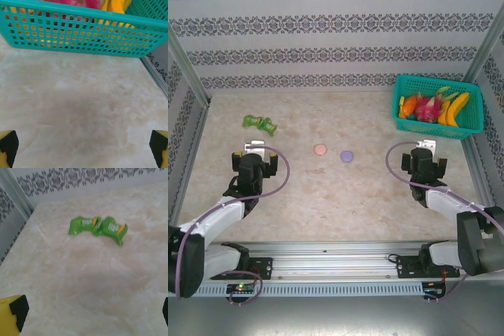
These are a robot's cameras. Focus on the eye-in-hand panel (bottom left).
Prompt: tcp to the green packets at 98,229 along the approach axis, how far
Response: 0.264 m.

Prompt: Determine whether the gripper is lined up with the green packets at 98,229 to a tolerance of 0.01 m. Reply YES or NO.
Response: NO.

